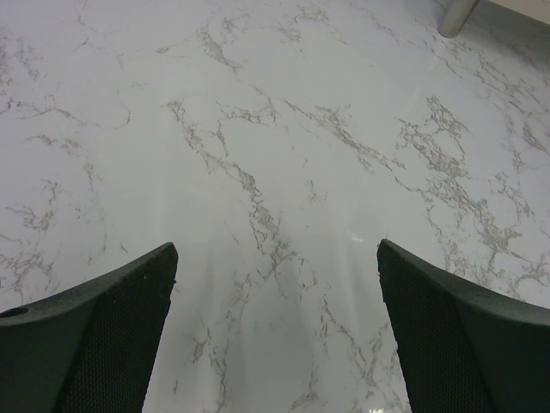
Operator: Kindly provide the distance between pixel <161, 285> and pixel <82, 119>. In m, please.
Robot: My estimate is 0.206 metres.
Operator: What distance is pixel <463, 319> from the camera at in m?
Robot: I'd say 0.081 metres.
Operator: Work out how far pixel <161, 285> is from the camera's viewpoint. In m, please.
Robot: Somewhere near 0.131 metres.
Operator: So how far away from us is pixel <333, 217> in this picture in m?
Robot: Pixel <333, 217> sits about 0.246 metres away.
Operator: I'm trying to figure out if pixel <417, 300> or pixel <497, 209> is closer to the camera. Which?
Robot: Pixel <417, 300> is the nearer one.
